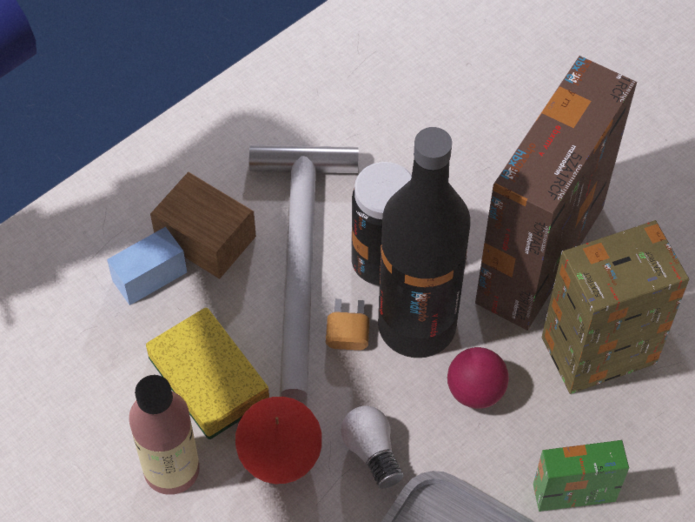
The box located at (580, 475) sits 133 centimetres from the camera.
The range from the camera to the ball located at (478, 378) is 140 centimetres.
Going straight from the box located at (580, 475) to the spot at pixel (232, 422) covers 32 centimetres.
The distance from the camera to the spot at pixel (573, 471) comes out to 132 centimetres.
